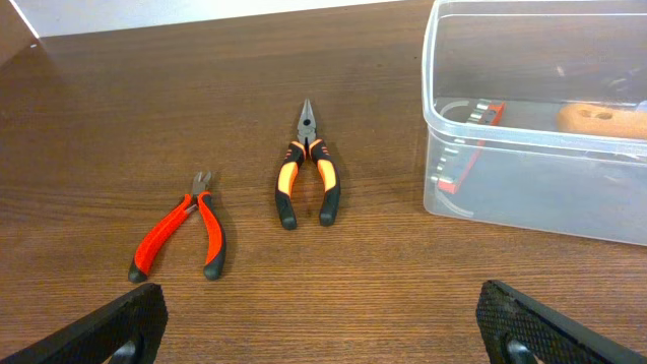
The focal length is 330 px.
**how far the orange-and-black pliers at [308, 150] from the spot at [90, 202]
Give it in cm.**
About 21.0 centimeters, straight-line.

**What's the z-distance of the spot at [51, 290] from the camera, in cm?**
25.0 centimeters from the camera.

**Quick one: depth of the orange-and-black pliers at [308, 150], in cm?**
Roughly 31.6 centimeters from the viewpoint.

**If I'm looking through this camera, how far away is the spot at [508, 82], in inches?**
It's roughly 13.0 inches from the lens.

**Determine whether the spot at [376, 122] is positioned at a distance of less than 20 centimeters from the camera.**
nope

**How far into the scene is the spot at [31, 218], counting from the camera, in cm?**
Depth: 30.2 centimeters.

